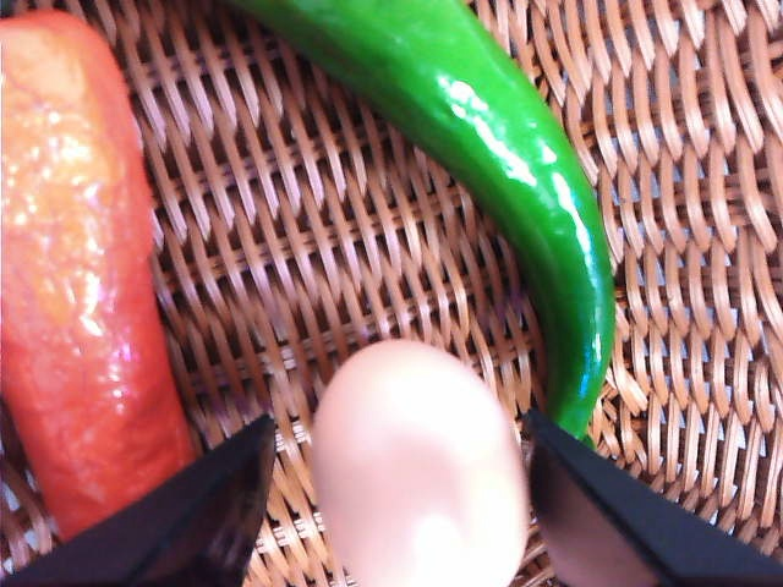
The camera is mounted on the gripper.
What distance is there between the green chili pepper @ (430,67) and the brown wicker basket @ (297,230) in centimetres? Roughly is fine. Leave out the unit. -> 5
